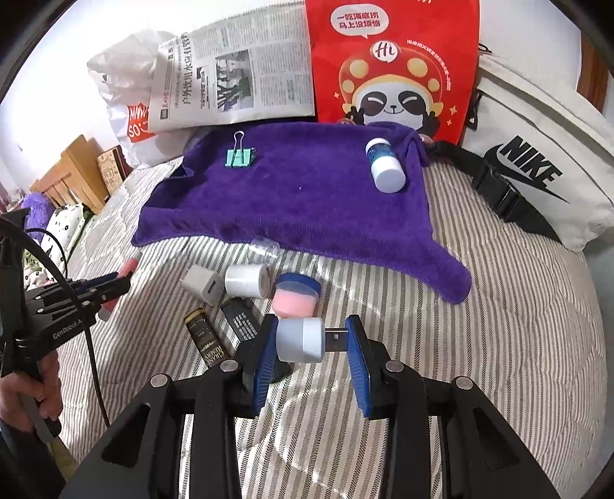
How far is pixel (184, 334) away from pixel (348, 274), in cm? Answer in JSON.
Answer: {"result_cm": 16.1}
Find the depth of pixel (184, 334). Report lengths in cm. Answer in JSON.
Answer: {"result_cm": 18.7}
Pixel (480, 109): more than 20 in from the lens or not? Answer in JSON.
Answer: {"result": false}
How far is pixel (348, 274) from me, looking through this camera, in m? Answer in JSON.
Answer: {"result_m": 0.206}
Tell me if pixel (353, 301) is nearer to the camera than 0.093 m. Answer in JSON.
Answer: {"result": false}
